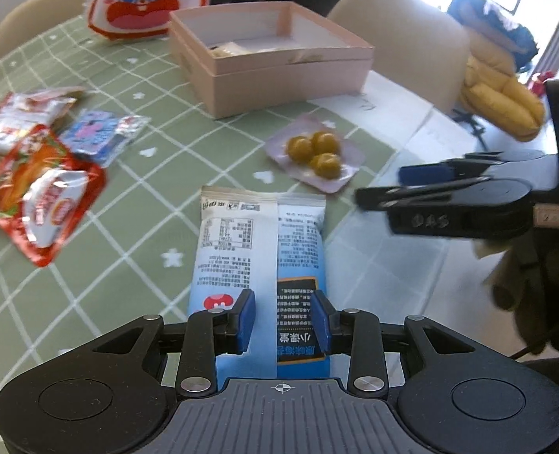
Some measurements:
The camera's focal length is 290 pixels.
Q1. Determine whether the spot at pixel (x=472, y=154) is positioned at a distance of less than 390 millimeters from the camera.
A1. yes

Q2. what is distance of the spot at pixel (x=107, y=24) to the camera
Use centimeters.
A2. Around 32.7 centimeters.

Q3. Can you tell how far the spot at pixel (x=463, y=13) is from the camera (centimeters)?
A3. Depth: 130.8 centimeters.

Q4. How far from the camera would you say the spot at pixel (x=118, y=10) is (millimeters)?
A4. Around 315 millimeters.

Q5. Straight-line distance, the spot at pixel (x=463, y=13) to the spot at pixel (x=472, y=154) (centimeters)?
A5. Just about 211.2 centimeters.

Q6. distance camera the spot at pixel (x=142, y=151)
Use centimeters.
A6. 23.8 centimeters, roughly.

